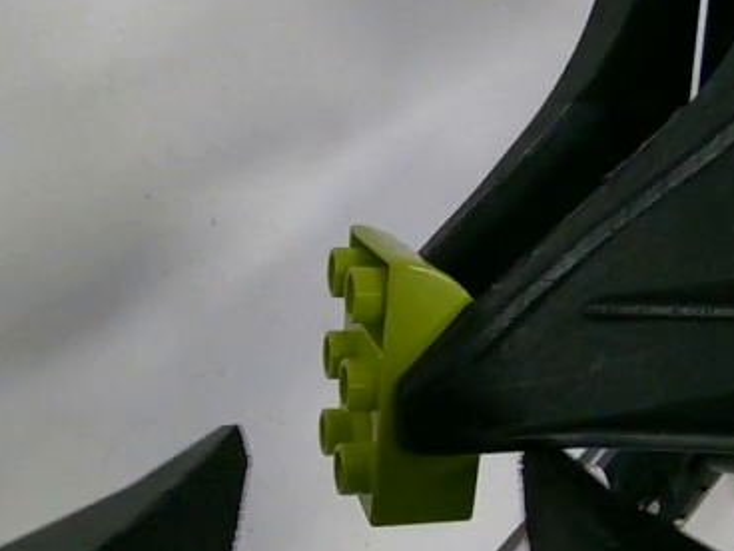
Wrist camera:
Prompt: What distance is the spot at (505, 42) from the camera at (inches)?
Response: I'd say 16.1 in.

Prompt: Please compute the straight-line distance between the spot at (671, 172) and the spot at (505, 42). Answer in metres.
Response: ~0.312 m

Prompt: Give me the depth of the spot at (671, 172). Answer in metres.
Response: It's 0.116 m away.

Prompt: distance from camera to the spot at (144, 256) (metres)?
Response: I'd estimate 0.288 m.

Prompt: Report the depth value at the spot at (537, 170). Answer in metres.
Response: Estimated at 0.159 m.

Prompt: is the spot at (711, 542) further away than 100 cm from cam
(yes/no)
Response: No.

